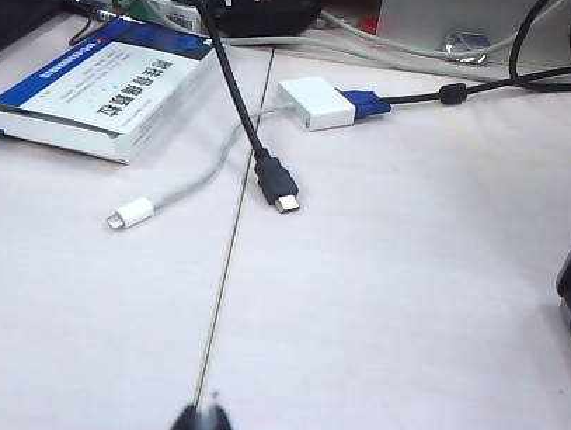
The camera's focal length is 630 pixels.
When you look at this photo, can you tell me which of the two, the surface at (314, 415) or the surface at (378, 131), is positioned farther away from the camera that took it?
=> surface at (378, 131)
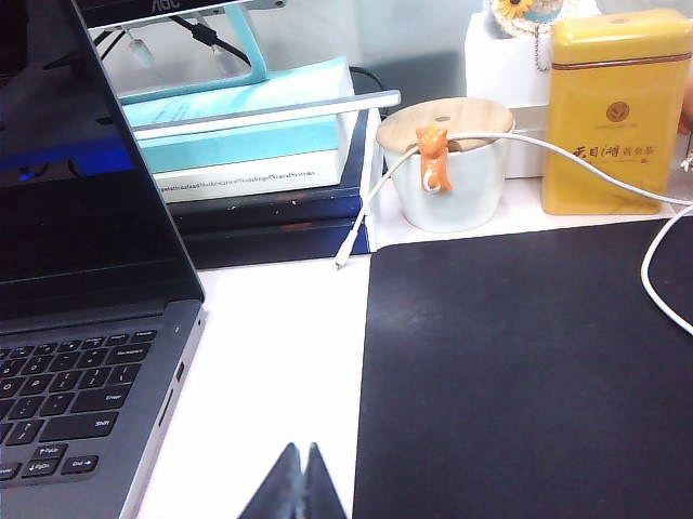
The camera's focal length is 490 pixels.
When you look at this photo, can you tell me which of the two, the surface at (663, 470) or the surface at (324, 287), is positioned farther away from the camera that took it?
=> surface at (324, 287)
